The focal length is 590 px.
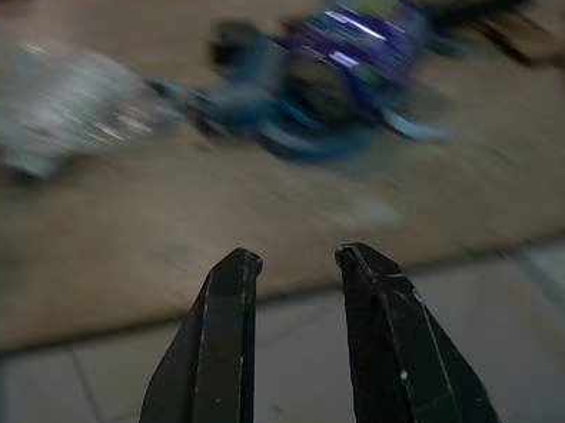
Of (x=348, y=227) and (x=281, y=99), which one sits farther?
(x=281, y=99)

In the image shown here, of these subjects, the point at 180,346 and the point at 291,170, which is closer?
the point at 180,346

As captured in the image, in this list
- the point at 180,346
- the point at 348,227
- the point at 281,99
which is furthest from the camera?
the point at 281,99

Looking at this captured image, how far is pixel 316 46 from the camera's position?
0.37 m

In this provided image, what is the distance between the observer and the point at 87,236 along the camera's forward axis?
0.31 m

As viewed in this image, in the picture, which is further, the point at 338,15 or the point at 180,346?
the point at 338,15

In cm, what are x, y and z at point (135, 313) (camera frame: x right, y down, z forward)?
(-6.8, 4.7, 27.1)

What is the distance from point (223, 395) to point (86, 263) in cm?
24.5

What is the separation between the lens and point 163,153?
14.46 inches

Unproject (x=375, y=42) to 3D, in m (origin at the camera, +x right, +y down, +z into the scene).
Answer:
(0.060, -0.111, 0.380)

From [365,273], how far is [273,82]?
311 mm

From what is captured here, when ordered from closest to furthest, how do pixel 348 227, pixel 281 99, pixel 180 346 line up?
1. pixel 180 346
2. pixel 348 227
3. pixel 281 99

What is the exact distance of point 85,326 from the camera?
269 mm

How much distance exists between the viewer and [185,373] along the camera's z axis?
0.08 meters

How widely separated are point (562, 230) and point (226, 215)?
17.2cm

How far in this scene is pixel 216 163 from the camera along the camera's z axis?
0.36 meters

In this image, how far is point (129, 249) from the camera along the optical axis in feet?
1.00

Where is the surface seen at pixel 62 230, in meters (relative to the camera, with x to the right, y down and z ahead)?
(-0.121, 0.010, 0.317)

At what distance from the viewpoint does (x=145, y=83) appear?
42.3 centimetres

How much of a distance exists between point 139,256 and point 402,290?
9.00 inches

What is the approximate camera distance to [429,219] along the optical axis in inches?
12.11

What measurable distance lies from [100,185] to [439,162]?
20.0 centimetres

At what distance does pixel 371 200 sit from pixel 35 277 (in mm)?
180
